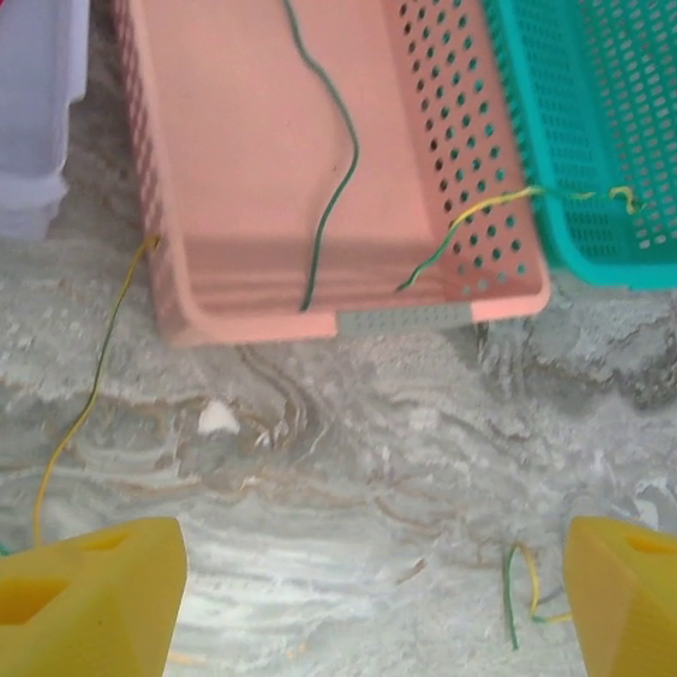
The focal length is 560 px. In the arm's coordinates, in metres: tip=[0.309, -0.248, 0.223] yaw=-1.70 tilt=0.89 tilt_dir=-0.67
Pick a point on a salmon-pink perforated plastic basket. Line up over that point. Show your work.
Salmon-pink perforated plastic basket: pixel (232, 156)
Where the gripper would land: (144, 518)
Offset right in the image ~ 0.026 m
Offset up in the image ~ 0.200 m
Image right, in the arm's axes = (cos(yaw), sin(yaw)) = (cos(-1.70), sin(-1.70)) = (-0.129, -0.992)
Image up, in the arm's axes = (-sin(yaw), cos(yaw)) = (0.992, -0.129)
Move = offset right * image right + offset up * image up = 0.026 * (-0.129, -0.992) + 0.200 * (0.992, -0.129) = (0.195, -0.052) m
Target = tip + move = (0.309, -0.248) + (0.195, -0.052) = (0.504, -0.300) m
Distance to move = sqrt(0.195**2 + (-0.052)**2) = 0.202 m
Lined up before the move (within 0.02 m)? 0.202 >= 0.02, so no
